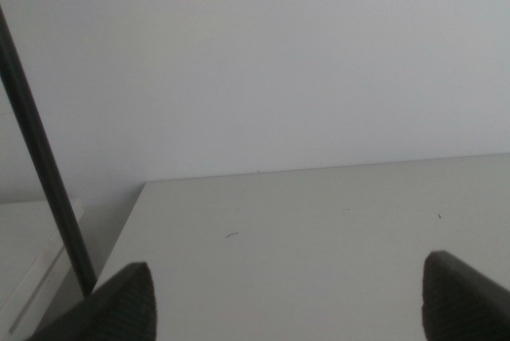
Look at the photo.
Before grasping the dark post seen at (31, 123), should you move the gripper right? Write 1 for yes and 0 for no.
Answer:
0
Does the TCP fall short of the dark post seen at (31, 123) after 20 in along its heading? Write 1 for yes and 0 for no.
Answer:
0
